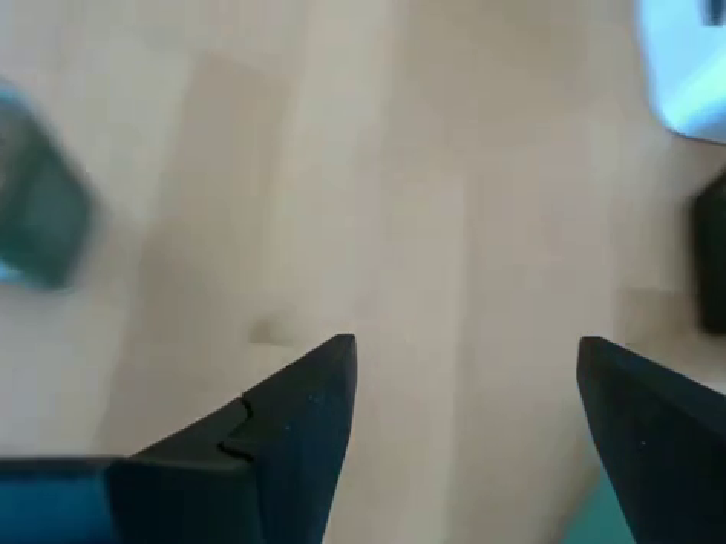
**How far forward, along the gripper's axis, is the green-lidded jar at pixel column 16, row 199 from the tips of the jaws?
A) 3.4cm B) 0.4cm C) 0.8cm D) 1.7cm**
A

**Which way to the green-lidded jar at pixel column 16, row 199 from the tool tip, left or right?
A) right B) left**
B

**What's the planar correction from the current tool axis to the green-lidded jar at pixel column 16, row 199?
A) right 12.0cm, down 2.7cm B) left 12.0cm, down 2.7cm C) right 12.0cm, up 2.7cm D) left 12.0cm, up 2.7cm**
D

